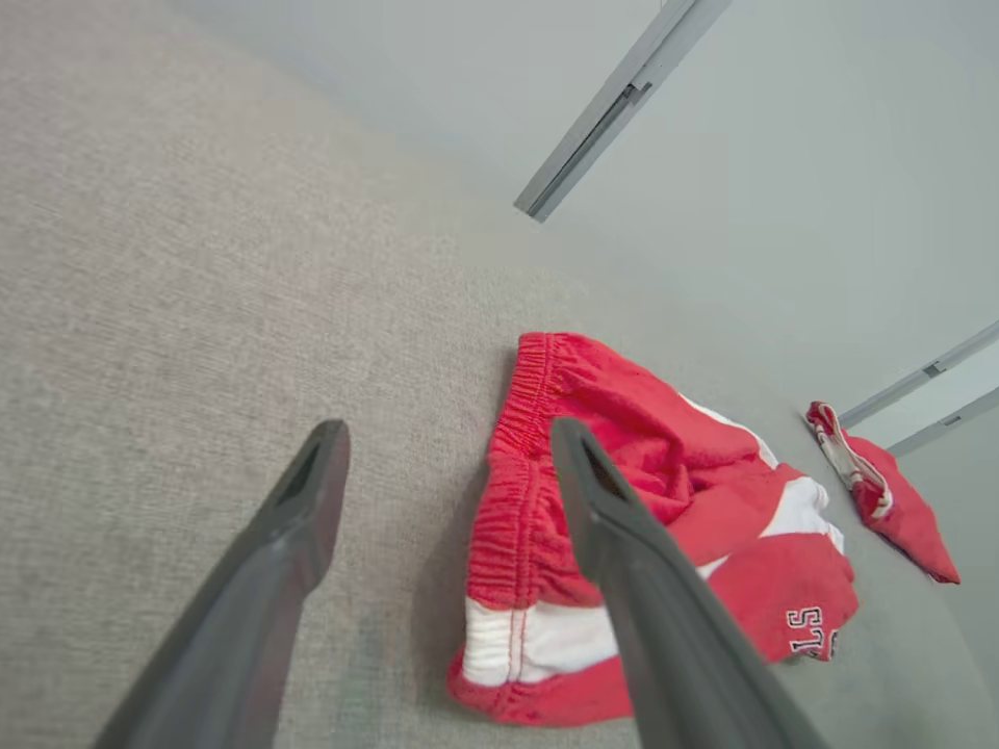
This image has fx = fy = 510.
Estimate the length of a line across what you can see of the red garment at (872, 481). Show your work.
Real size: about 24.6 cm
Endpoints: (814, 402), (946, 581)
Size in the image = sqrt((946 - 814)^2 + (581 - 402)^2) = 222 px
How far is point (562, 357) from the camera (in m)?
0.252
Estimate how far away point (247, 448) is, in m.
0.164
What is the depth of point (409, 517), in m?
0.186
